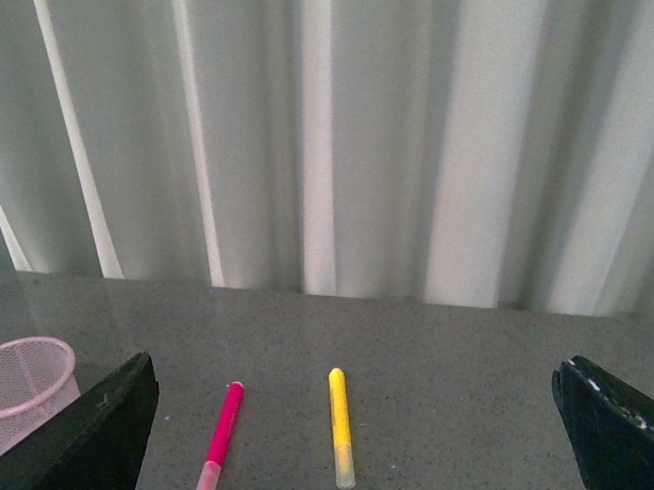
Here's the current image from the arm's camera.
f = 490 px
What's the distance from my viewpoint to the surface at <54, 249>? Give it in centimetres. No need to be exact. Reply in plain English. Its depth is about 71 centimeters.
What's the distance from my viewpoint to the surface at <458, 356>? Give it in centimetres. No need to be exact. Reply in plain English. Its depth is about 55 centimeters.
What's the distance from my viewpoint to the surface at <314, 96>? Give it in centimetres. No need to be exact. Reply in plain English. Its depth is about 54 centimeters.
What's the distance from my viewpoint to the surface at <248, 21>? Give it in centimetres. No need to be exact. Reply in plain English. Its depth is about 53 centimeters.
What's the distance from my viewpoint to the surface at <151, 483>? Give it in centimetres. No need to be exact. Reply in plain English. Its depth is about 40 centimeters.
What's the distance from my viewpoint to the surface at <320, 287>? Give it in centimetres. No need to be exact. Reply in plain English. Its depth is about 67 centimeters.
